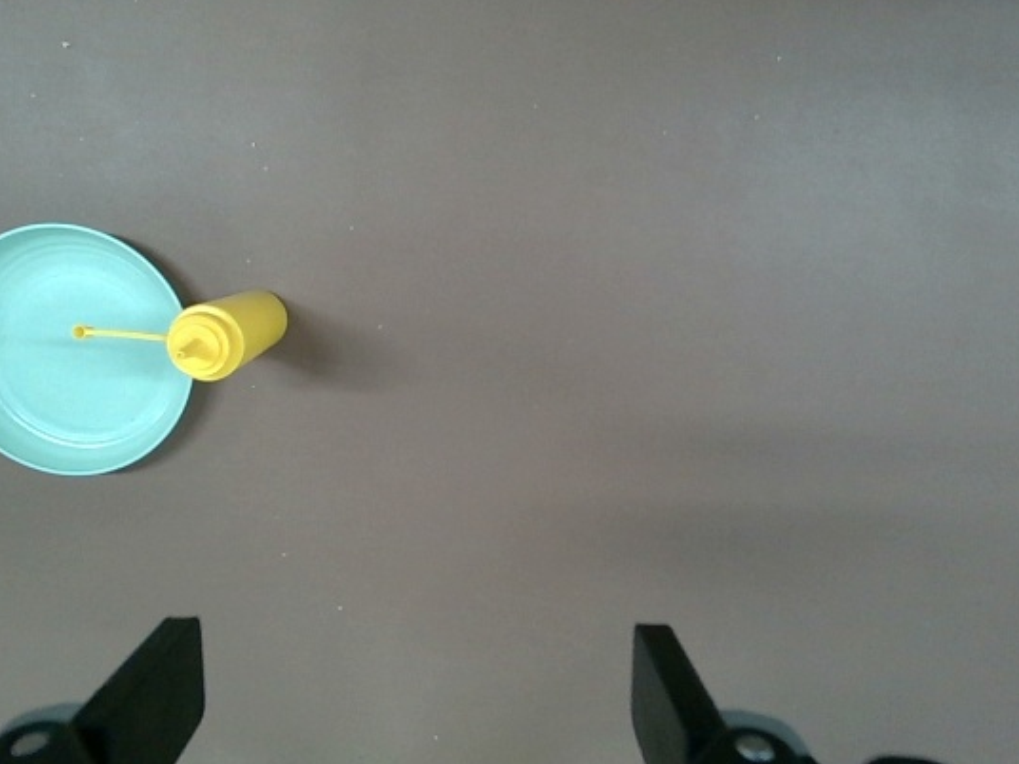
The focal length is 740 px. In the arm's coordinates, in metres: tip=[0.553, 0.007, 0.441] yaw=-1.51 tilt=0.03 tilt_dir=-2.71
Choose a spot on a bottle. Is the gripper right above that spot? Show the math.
Bottle: pixel (227, 335)
Where the gripper would land: (447, 366)
Offset right in the picture ≈ -0.129 m
Offset up in the picture ≈ 0.042 m
Picture right, in the arm's axes = (cos(yaw), sin(yaw)) = (cos(-1.51), sin(-1.51)) = (0.061, -0.998)
Picture up, in the arm's axes = (-sin(yaw), cos(yaw)) = (0.998, 0.061)
Move = offset right · picture right + offset up · picture up = -0.129 · (0.061, -0.998) + 0.042 · (0.998, 0.061) = (0.034, 0.131) m
New position = tip + move = (0.553, 0.007) + (0.034, 0.131) = (0.587, 0.138) m
Distance to move = √(0.034² + 0.131²) = 0.135 m
Lined up (within 0.02 m)? 0.135 ≥ 0.02, so no
